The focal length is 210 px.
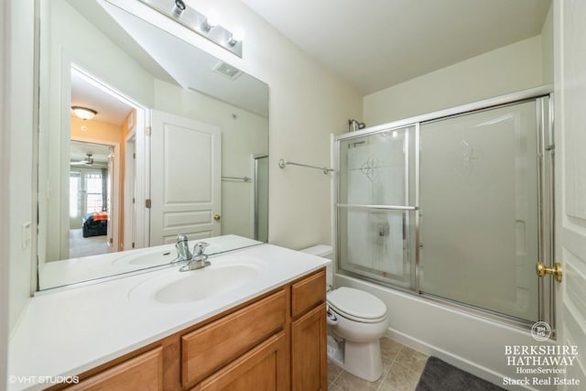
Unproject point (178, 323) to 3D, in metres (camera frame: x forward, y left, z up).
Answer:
(0.62, 0.33, -0.37)

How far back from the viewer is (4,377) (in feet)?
1.18

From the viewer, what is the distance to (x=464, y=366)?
56.5 inches

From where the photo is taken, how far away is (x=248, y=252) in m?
1.34

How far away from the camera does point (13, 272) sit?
0.57 m

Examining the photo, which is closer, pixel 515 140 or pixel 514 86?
pixel 515 140

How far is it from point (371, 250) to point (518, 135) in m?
1.39

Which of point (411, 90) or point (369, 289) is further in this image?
point (411, 90)

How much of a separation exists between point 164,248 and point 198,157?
0.53 m

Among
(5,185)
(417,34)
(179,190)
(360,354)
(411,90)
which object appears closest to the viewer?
(5,185)

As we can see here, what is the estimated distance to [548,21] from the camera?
1.45 meters

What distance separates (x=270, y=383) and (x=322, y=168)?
65.1 inches

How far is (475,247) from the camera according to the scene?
1562mm

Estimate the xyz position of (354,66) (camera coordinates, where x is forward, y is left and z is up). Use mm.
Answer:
(2096, -610, 1274)

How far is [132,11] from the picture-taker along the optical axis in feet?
3.35

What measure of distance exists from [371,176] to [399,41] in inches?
45.3

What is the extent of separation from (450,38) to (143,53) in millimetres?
2195

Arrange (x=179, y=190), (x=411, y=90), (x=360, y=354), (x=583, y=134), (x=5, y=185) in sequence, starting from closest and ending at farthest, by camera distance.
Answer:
(x=5, y=185) < (x=583, y=134) < (x=179, y=190) < (x=360, y=354) < (x=411, y=90)

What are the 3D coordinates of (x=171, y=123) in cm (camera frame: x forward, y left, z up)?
(116, 66, 39)

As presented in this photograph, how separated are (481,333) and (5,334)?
7.00 feet

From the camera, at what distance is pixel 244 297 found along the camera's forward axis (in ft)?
2.55

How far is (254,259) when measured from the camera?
3.96 ft

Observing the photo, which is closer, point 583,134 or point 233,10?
point 583,134
